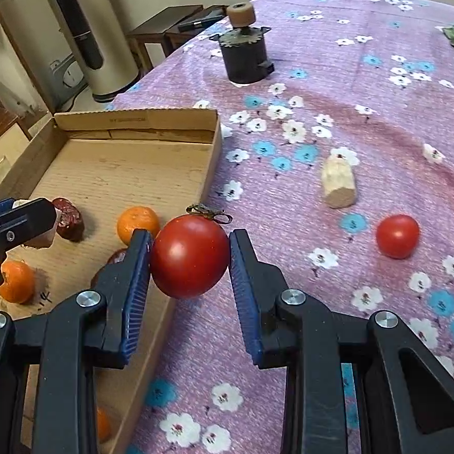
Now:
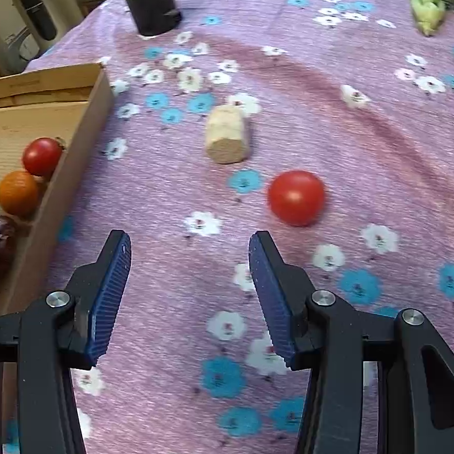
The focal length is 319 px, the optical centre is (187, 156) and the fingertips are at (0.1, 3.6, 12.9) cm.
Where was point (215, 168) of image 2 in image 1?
[327, 212]
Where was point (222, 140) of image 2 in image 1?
[340, 189]
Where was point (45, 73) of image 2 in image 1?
[152, 112]
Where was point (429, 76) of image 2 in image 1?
out of view
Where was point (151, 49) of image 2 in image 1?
[249, 97]
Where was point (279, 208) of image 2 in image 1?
[386, 245]
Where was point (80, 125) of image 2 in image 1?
[208, 169]
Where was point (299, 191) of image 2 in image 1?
[402, 230]
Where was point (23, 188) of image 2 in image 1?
[148, 223]
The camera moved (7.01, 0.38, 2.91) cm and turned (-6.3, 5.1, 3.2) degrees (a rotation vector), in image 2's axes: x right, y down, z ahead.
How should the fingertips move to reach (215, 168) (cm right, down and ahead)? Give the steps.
Same point in image 1: (327, 212)
Lens distortion: too large to triangulate
Estimated depth ≈ 20.6 cm
Right of the camera = (x - centre x) * depth / focal length = (215 - 187) * 20.6 / 319 = 1.8 cm
Down from the camera = (y - centre y) * depth / focal length = (168 - 156) * 20.6 / 319 = 0.8 cm
Offset = (right, down, depth) - fingertips = (1.8, 0.8, 20.6) - (0.1, 3.6, 12.9) = (1.7, -2.8, 7.7) cm
Would closing now pinch that exact spot? no
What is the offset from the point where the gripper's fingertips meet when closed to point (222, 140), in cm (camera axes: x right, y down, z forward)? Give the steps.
Same point in image 1: (340, 189)
Lens distortion: too large to triangulate
Estimated depth ≈ 18.9 cm
Right of the camera = (x - centre x) * depth / focal length = (222 - 187) * 18.9 / 319 = 2.1 cm
Down from the camera = (y - centre y) * depth / focal length = (140 - 156) * 18.9 / 319 = -0.9 cm
Offset = (right, down, depth) - fingertips = (2.1, -0.9, 18.9) - (0.1, 3.6, 12.9) = (2.0, -4.5, 6.0) cm
Would closing now pinch that exact spot? no
